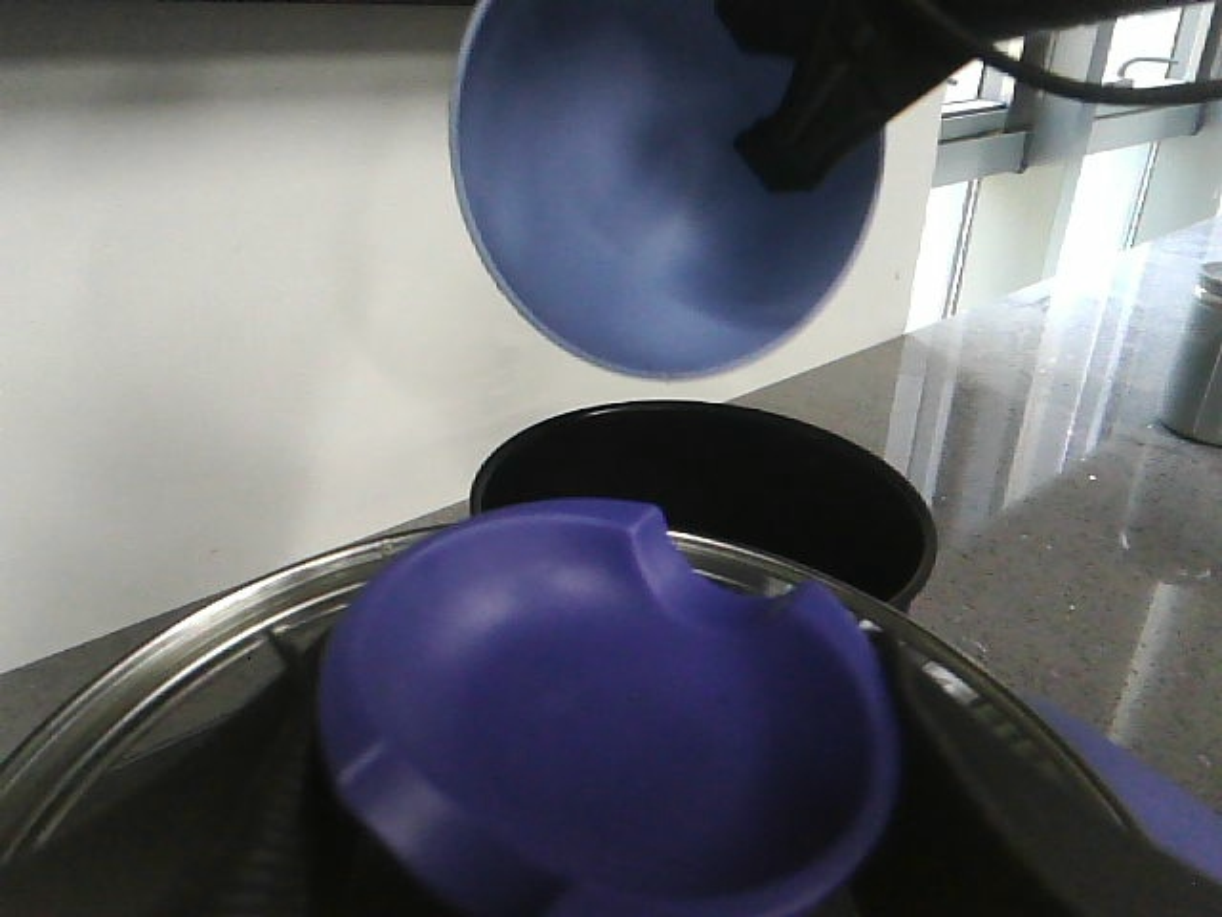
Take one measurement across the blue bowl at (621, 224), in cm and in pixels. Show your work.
Real size ≈ 14.2 cm
Edges: (457, 188), (875, 188)
Size in the image = 875 - 457 = 418 px
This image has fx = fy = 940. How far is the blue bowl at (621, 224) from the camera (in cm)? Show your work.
Depth = focal length * real size / size in the image = 940 * 14.2 / 418 = 31.9 cm
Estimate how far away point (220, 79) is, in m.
0.43
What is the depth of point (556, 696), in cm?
9.9
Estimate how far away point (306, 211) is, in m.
0.47
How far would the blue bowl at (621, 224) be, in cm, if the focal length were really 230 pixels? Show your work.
Depth = focal length * real size / size in the image = 230 * 14.2 / 418 = 7.8 cm
